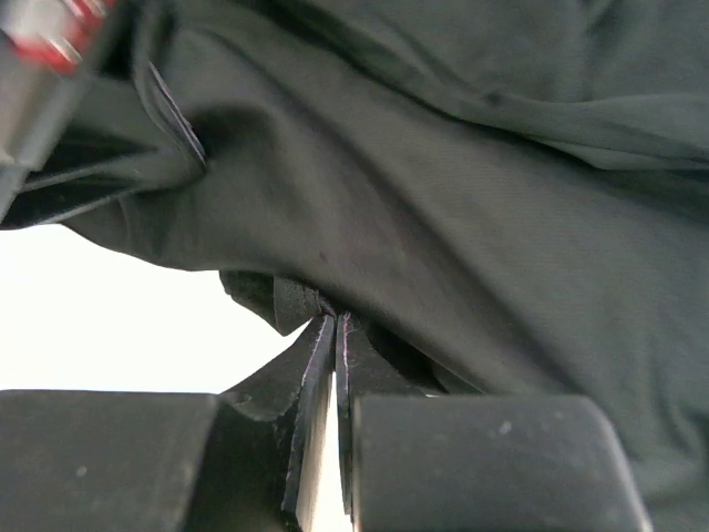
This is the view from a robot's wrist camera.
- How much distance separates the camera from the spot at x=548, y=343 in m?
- around 0.172m
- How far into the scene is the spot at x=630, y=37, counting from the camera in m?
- around 0.189m
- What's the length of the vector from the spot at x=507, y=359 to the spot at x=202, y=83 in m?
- around 0.181m
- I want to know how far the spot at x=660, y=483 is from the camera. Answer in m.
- around 0.163m
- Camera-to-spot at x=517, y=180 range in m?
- around 0.193m
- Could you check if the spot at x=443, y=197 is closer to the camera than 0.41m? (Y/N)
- Y
